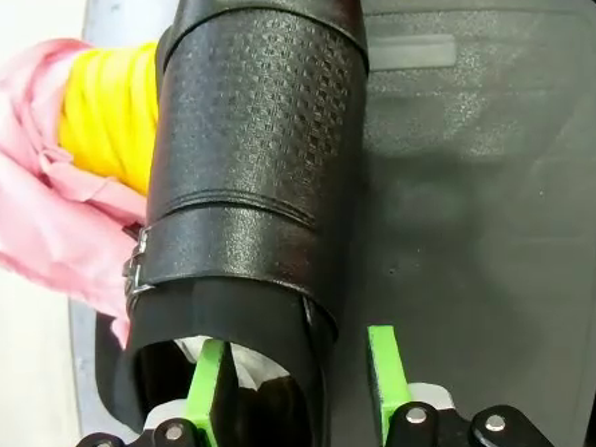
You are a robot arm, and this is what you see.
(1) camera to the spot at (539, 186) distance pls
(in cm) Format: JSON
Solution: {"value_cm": 19}
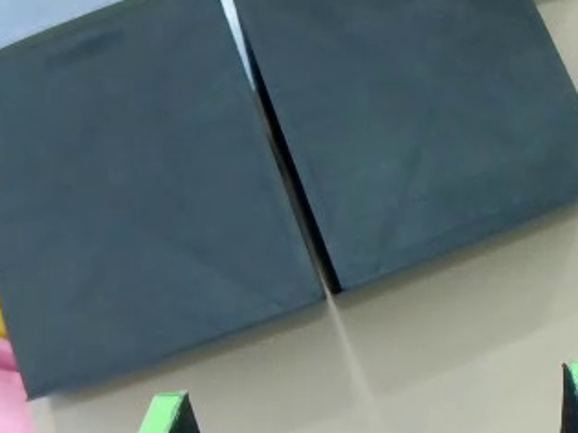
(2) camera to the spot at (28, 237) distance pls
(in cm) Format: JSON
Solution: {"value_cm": 44}
